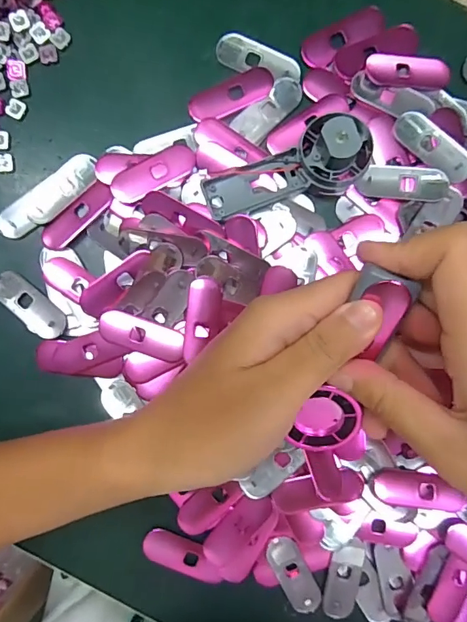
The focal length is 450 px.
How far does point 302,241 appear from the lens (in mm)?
259

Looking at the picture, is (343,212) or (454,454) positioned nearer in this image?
(454,454)

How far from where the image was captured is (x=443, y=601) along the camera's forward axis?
0.254 metres

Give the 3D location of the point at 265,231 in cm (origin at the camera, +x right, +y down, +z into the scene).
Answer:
(1.8, -4.4, 25.5)

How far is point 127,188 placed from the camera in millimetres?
257

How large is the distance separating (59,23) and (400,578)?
374 millimetres

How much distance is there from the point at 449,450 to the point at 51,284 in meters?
0.212

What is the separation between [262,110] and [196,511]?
0.232 m

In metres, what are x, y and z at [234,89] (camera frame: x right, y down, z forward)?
(0.000, -0.126, 0.262)

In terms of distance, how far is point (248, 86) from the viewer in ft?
0.862

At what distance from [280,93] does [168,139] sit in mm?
69

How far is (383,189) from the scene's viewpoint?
261 mm

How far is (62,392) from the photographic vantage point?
25.4 centimetres

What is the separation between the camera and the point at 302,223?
262 mm

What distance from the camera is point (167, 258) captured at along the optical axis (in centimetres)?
25.1

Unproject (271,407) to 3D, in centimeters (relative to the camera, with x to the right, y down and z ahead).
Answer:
(1.4, 3.5, 16.5)

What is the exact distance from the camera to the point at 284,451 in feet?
0.825

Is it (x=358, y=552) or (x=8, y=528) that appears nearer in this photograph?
(x=8, y=528)

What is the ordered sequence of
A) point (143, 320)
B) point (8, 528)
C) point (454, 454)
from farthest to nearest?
1. point (143, 320)
2. point (8, 528)
3. point (454, 454)

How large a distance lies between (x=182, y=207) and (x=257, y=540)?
19.3 centimetres

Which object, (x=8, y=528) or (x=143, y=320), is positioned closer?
(x=8, y=528)

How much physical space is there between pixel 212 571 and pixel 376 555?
95mm

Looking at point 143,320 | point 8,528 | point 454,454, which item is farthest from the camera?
point 143,320
